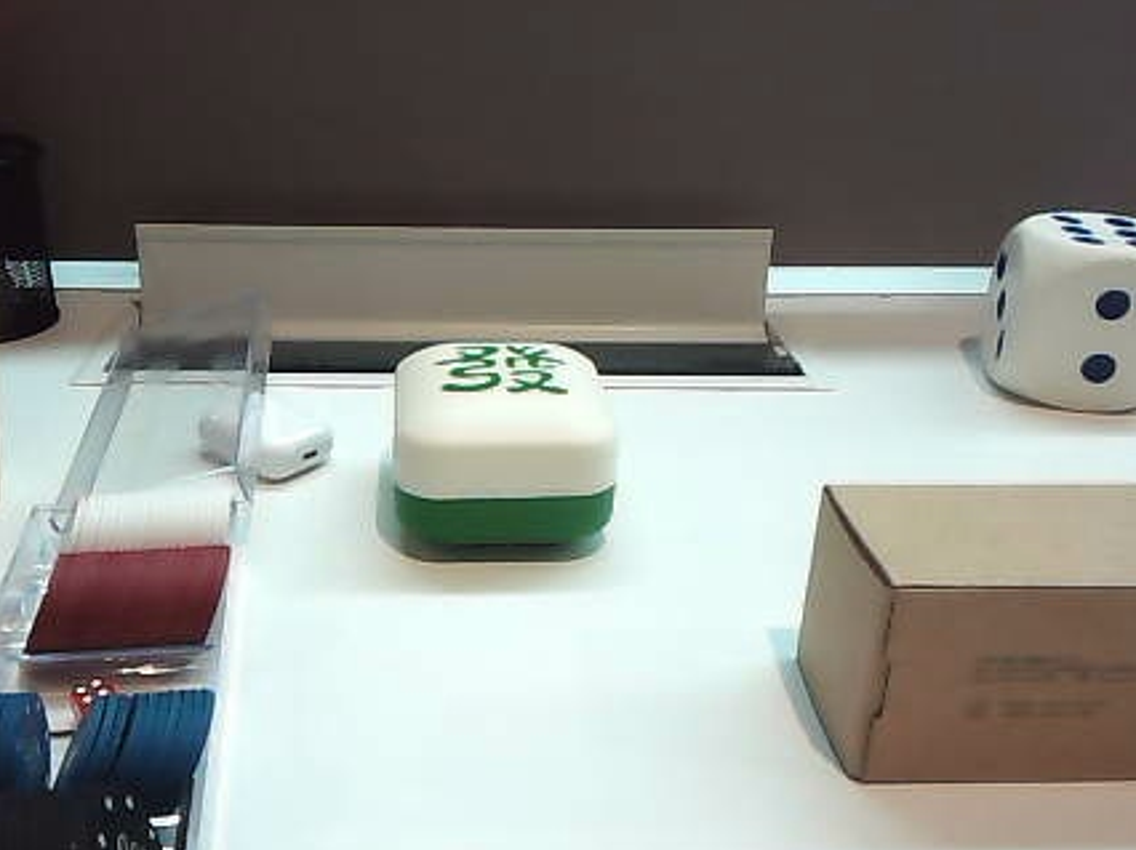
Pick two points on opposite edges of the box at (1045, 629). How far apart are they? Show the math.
Actual span ≈ 9.1 cm
Endpoints: (1045, 486), (1045, 782)
Span in pixels = 782 - 486 = 296 px
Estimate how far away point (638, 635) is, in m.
0.427
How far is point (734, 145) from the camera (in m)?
0.714
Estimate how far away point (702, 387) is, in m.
0.633
